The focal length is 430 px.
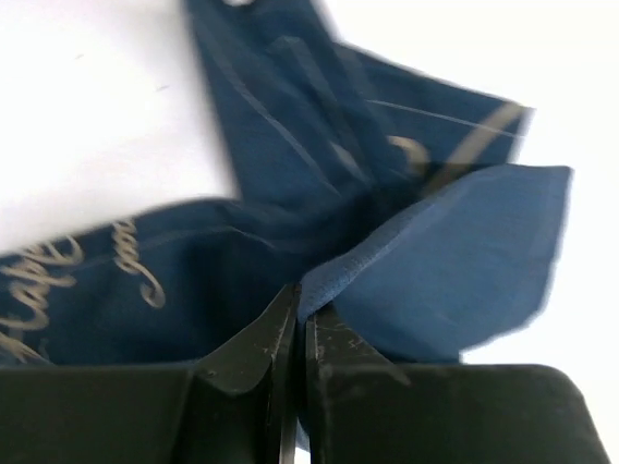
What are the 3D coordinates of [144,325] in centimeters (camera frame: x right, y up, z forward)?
(-8.9, -5.0, 23.1)

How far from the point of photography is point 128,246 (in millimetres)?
236

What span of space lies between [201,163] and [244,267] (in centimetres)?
6.2

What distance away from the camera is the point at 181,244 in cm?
23.7

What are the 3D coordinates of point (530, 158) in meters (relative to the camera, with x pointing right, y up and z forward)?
(0.140, 0.047, 0.266)

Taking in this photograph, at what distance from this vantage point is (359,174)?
0.24 m

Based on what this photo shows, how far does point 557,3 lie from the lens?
24.7 centimetres

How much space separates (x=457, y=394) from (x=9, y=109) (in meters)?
0.26

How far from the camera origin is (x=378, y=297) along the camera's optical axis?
216 millimetres

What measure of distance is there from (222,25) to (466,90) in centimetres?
14.1

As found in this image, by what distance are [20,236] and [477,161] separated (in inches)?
10.30

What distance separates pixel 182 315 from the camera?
9.22 inches

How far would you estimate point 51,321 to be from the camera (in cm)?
22.8

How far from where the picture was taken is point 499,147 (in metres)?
0.25

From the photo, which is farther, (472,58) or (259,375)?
(472,58)

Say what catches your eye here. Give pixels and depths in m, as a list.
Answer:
- blue cloth (450, 253): 0.233 m

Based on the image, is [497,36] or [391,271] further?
[497,36]
